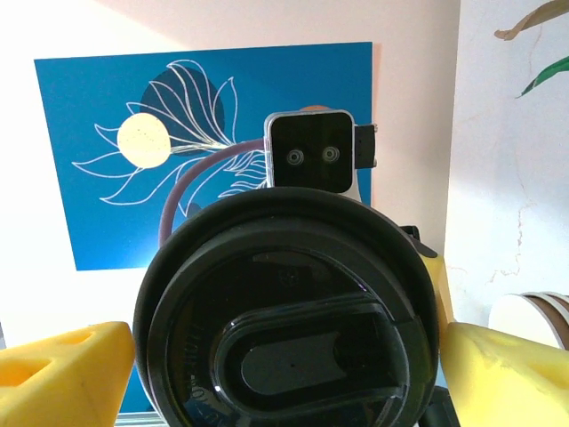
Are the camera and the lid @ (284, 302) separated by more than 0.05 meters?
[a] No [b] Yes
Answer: b
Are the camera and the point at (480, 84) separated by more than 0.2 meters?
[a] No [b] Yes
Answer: b
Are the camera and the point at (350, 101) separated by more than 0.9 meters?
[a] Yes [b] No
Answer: b
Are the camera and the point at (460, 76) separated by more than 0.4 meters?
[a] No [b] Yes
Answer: b
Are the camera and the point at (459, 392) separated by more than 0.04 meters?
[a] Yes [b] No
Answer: a
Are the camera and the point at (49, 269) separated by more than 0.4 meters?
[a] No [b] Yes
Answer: b
